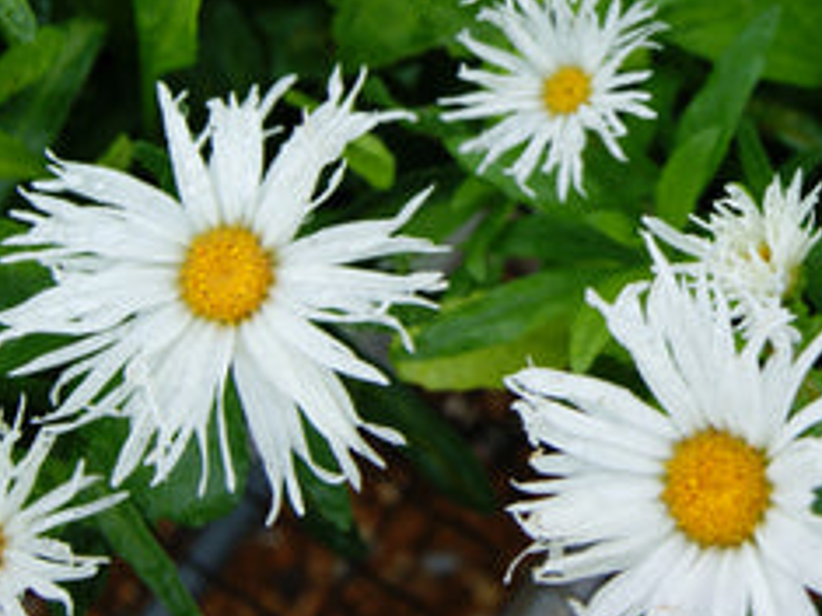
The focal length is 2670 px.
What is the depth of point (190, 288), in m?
0.485
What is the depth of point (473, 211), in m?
0.565
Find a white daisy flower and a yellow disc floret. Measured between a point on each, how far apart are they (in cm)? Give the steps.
White daisy flower: pixel (218, 292), depth ≈ 48.3 cm
Yellow disc floret: pixel (715, 488), depth ≈ 44.8 cm
Gap in the image plane ≈ 9.5 cm
Depth gap = 48.3 - 44.8 = 3.5 cm
Distance = √(gap in the image plane² + depth gap²) = √(9.5² + 3.5²) = 10.1 cm
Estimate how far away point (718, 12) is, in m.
0.561
